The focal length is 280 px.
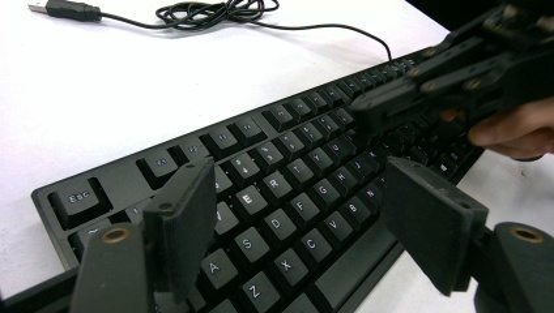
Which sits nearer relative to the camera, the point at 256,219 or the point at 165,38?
the point at 256,219

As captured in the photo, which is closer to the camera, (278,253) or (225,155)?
(278,253)

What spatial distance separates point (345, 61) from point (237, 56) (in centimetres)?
12.5

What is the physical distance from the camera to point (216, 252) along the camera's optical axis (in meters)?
0.127

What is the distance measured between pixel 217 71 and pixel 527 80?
8.13 inches

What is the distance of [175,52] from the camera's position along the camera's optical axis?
235 millimetres

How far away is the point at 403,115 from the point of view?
0.622ft

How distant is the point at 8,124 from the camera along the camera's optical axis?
15.4 centimetres

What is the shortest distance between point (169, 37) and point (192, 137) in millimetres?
132

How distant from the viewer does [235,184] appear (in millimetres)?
155

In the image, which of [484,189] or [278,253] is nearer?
[278,253]

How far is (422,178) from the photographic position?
0.083m

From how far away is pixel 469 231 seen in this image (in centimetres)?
6.7

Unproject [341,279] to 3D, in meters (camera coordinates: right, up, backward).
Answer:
(0.032, -0.061, -0.140)

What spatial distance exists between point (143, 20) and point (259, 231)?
8.62 inches

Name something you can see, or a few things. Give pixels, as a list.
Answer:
- cable (214, 12)

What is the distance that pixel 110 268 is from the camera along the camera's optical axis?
0.056 metres

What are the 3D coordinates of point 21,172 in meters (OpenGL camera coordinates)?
(-0.128, -0.008, -0.141)
